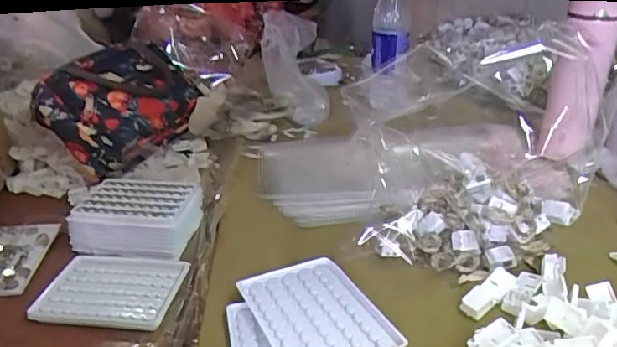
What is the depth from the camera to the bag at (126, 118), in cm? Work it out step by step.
Edges: (61, 141), (172, 64)
Real size across the view ≈ 20.4 cm
Size in pixels = √((172 - 61)² + (141 - 64)²) = 135 px
Focal length ≈ 510 px
Depth = focal length · real size / size in pixels = 510 · 20.4 / 135 = 77.1 cm
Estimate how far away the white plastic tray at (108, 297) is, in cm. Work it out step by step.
Edges: (26, 317), (189, 264)
Real size across the view ≈ 17.4 cm
Size in pixels = √((189 - 26)² + (317 - 264)²) = 171 px
Depth = focal length · real size / size in pixels = 510 · 17.4 / 171 = 51.9 cm
